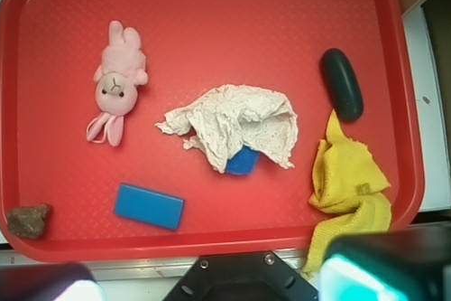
Length of the dark oval pebble (longest side)? Reply in plain English. The maximum extent of the dark oval pebble is roughly 7.3 cm.
How wide should I open the fingers to get around the brown rock? Reply in plain English. The brown rock measures 3.5 cm across.
At what distance from the camera does the pink plush appear? Reply in plain English. In camera coordinates, the pink plush has a depth of 26.0 cm.
How broad is the dark oval pebble? Reply in plain English. To fit around the dark oval pebble, the fingers should spread 2.8 cm.
From where this photo was taken, how far away is the white crumpled cloth? Reply in plain English. By my estimate, the white crumpled cloth is 25.1 cm from the camera.
